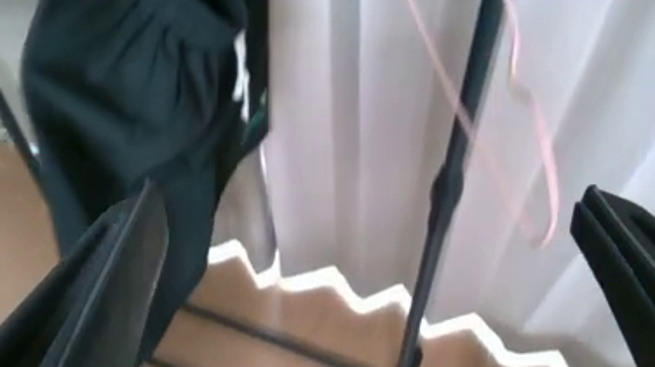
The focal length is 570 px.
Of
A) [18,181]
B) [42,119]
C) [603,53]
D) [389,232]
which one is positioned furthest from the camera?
[18,181]

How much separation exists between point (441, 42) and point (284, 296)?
86.9 centimetres

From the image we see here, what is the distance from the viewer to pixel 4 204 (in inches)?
66.37

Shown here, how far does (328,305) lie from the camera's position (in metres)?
1.461

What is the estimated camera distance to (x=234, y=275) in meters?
1.517

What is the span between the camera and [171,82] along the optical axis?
51.1 cm

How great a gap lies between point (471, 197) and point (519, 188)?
8.6 centimetres

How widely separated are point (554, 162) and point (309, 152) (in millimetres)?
460

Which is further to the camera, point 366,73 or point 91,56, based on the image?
point 366,73

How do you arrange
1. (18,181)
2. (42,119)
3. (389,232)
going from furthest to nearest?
(18,181), (389,232), (42,119)

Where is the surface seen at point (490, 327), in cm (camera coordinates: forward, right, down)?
(134.6, 40.2, 35.6)

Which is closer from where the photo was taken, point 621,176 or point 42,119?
point 42,119

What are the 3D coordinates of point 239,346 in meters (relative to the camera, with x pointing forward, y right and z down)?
(1.374, -0.221, 0.411)

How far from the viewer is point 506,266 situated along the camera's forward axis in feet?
3.760

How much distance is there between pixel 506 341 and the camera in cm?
133.7

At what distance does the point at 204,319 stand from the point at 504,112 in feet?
3.099

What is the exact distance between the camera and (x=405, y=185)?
1.095 meters

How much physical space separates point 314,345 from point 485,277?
46.3 centimetres

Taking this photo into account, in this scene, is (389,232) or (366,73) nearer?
(366,73)

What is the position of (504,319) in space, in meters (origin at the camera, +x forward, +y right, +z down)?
(1.280, 0.414, 0.318)

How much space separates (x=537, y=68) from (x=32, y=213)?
148.5cm

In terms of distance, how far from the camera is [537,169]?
91.7cm

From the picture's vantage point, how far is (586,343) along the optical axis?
47.52 inches
